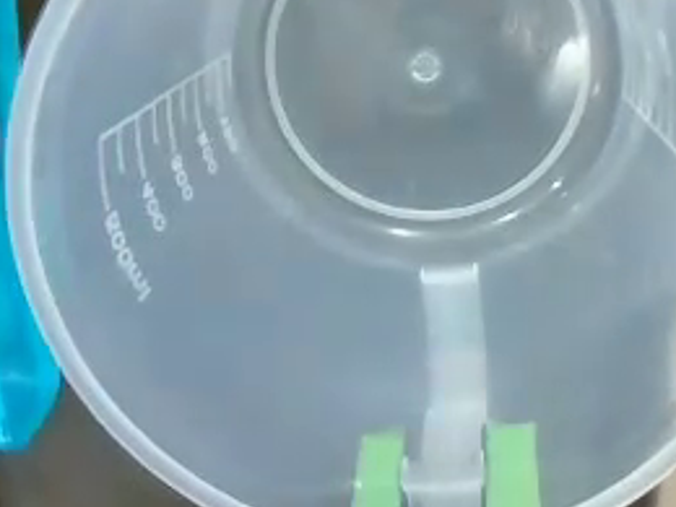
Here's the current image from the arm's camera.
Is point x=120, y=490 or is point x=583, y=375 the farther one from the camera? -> point x=120, y=490
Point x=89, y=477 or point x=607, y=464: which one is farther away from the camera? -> point x=89, y=477
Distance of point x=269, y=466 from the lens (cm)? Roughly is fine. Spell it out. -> thirteen centimetres
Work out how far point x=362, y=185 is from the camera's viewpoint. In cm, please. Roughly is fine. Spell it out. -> twenty centimetres
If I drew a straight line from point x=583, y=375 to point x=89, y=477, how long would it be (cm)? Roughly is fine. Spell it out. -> twenty-nine centimetres
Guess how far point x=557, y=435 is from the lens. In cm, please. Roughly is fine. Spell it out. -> thirteen centimetres
